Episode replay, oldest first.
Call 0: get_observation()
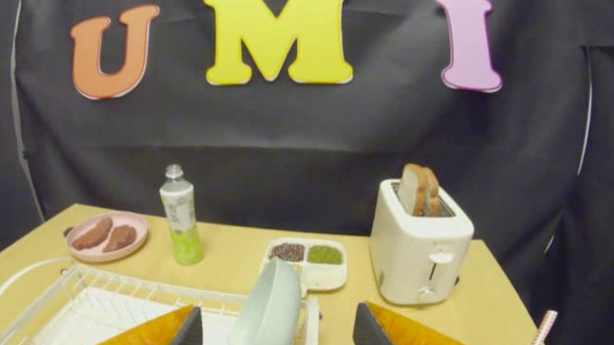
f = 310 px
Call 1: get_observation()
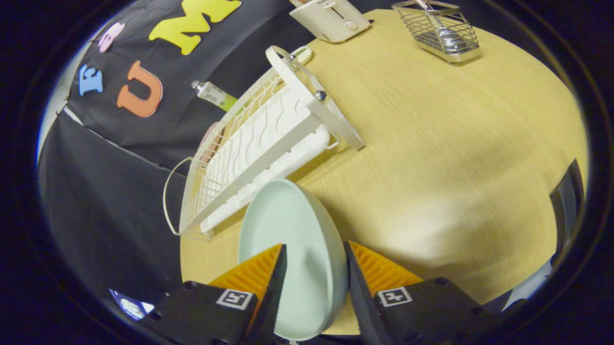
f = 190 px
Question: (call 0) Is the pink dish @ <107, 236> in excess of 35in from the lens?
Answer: No.

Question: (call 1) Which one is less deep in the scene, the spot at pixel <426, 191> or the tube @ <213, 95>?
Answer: The spot at pixel <426, 191>.

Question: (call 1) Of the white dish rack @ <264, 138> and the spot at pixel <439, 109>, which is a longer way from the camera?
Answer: The white dish rack @ <264, 138>.

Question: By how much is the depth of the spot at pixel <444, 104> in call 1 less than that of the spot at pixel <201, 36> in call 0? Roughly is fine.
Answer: 20in.

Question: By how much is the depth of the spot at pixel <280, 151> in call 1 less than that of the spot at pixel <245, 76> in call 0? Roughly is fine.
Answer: 20in.

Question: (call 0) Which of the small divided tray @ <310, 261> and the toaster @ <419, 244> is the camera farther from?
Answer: The small divided tray.

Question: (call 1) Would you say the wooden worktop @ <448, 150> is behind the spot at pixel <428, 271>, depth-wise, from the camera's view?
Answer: Yes.

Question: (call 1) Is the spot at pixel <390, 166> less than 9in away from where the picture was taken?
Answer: Yes.

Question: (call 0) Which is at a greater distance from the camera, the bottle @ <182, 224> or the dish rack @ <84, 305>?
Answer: The bottle.

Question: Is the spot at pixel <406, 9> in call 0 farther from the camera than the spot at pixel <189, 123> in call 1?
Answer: No.

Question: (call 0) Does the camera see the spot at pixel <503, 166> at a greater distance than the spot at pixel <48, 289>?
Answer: Yes.

